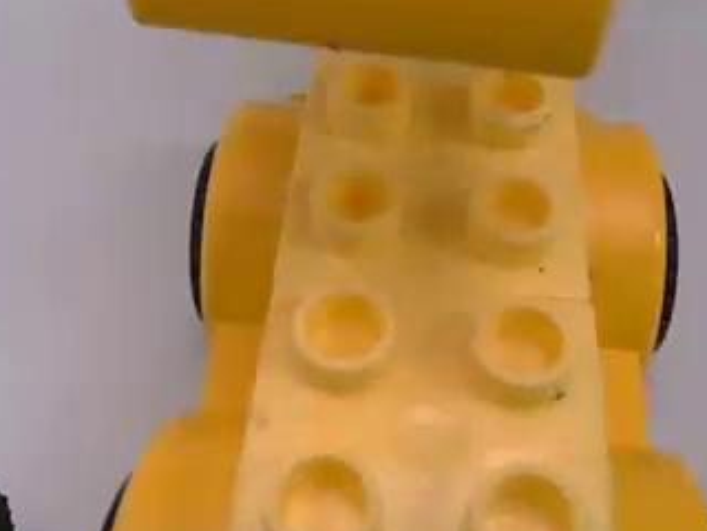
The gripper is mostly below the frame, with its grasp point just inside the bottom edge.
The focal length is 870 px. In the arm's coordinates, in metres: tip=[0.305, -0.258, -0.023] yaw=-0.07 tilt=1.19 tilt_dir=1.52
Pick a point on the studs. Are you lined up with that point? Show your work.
Studs: pixel (323, 509)
Spot straight below the gripper: (385, 527)
Offset right in the picture ~ -0.004 m
Offset up in the picture ~ -0.007 m (measured parallel to the ground, though from here the point appears above the landing spot)
Picture right, in the arm's axes = (cos(yaw), sin(yaw)) = (cos(-0.07), sin(-0.07)) = (0.998, -0.070)
Picture up, in the arm's axes = (-sin(yaw), cos(yaw)) = (0.070, 0.998)
Move = offset right * picture right + offset up * picture up = -0.004 * (0.998, -0.070) + (-0.007) * (0.070, 0.998) = (-0.004, -0.007) m
Goal = tip + move = (0.305, -0.258) + (-0.004, -0.007) = (0.301, -0.265) m
Length of the move = sqrt((-0.004)**2 + (-0.007)**2) = 0.008 m
Lined up (within 0.02 m)? 0.008 < 0.02, so yes
